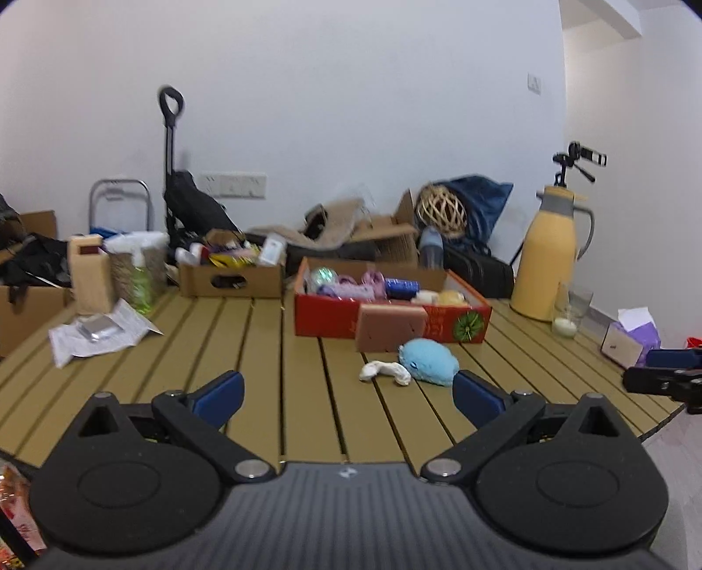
| 3D dist the blue plush at (429, 361) to point (249, 149) | 39 inches. |
| depth order the tall yellow jug at (548, 262) vs point (507, 128) - farther | Point (507, 128). |
| the big wooden table at (272, 350) distance from lens | 18 inches. |
| nearest pick (point (387, 244), the small white sock at (385, 372)) | The small white sock at (385, 372). |
| nearer to lens (point (293, 114) / the brown sponge at (392, 328)) | The brown sponge at (392, 328). |
| depth offset point (249, 149) relative to the blue plush at (429, 361) | 25 inches. |
| the red box at (333, 317) or point (104, 372) in front | Point (104, 372). |
